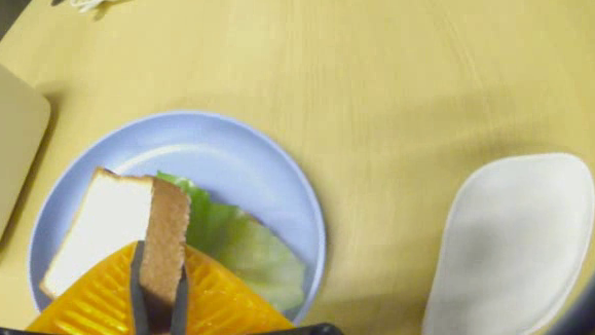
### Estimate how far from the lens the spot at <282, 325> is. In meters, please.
0.095 meters.

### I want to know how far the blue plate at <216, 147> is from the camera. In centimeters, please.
22.8 centimeters.

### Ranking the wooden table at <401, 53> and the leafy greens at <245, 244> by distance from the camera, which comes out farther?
The wooden table.

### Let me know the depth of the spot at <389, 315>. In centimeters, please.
18.6 centimeters.

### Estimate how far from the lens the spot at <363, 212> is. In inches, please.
8.5 inches.

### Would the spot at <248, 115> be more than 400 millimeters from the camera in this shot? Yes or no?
No.

